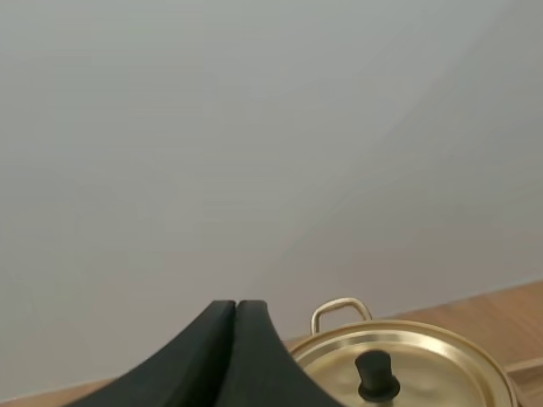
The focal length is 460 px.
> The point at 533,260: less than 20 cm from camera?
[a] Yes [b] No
b
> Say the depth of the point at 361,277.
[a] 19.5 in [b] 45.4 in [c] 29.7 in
a
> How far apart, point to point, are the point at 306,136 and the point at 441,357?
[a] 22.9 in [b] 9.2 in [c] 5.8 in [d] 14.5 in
b
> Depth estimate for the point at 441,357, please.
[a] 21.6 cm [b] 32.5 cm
b
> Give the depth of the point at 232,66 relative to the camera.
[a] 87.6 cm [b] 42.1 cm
b
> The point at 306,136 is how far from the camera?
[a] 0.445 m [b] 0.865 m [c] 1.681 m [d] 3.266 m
a
